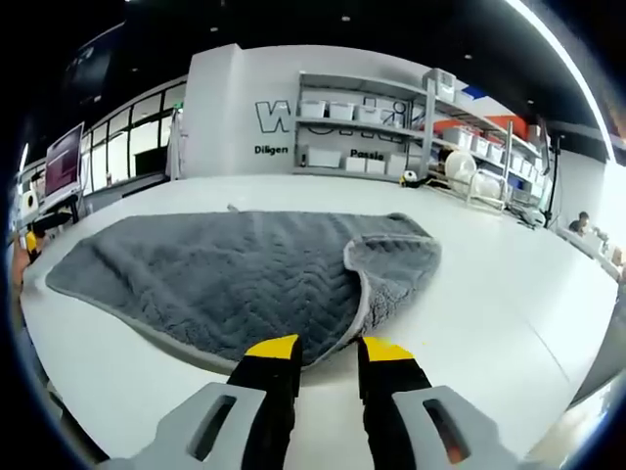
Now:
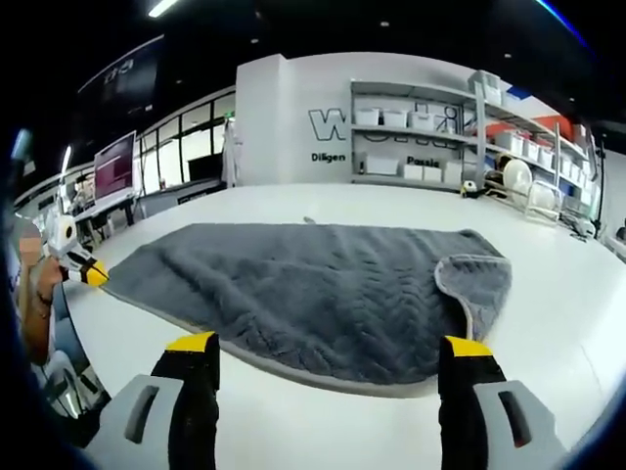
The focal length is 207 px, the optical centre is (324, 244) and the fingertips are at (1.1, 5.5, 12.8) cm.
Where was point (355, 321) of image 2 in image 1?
[245, 301]
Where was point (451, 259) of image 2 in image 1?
[364, 238]
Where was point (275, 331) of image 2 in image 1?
[168, 305]
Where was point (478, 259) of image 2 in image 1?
[397, 239]
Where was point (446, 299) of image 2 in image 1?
[354, 279]
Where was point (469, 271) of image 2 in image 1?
[386, 251]
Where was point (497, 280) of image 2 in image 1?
[419, 260]
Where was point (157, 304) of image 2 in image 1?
[88, 292]
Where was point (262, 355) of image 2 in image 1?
[157, 329]
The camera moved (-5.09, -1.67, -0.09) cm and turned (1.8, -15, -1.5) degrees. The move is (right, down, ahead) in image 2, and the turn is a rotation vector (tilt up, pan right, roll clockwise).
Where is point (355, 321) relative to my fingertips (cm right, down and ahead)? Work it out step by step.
In image 1: (245, 301)
Lens distortion: too large to triangulate
Estimated depth ≈ 17.6 cm
Right of the camera ≈ 2.8 cm
Down from the camera ≈ 7.0 cm
Offset = (right, down, depth) − fingertips = (2.8, 7.0, 17.6) − (1.1, 5.5, 12.8) = (1.7, 1.5, 4.8) cm
Would closing now pinch that exact spot? no
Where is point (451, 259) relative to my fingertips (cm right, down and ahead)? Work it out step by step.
In image 1: (364, 238)
Lens distortion: too large to triangulate
Estimated depth ≈ 23.0 cm
Right of the camera ≈ 16.3 cm
Down from the camera ≈ 1.9 cm
Offset = (right, down, depth) − fingertips = (16.3, 1.9, 23.0) − (1.1, 5.5, 12.8) = (15.2, -3.6, 10.2) cm
Would closing now pinch that exact spot? no
